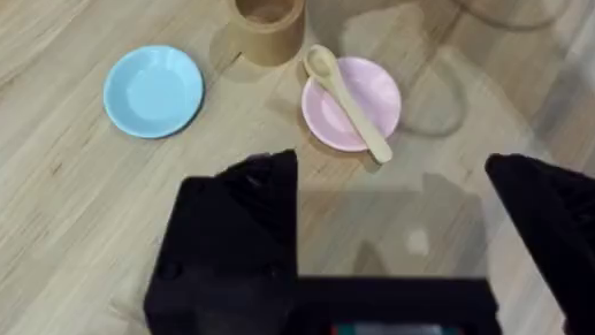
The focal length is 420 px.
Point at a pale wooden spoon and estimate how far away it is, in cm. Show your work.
Location: (348, 101)
Edges: (310, 48), (380, 163)
Span in the image = √((380 − 310)² + (163 − 48)²) = 135 px
Physical span ≈ 10.8 cm
Distance from the camera = focal length × physical span / span in the image = 420 × 10.8 / 135 = 33.6 cm
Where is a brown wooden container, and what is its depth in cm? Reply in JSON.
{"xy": [268, 13], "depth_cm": 35.5}
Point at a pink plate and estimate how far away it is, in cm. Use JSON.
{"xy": [376, 90], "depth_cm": 34.1}
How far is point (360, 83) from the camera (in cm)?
34.4
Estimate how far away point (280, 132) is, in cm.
33.9
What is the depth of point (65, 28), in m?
0.362
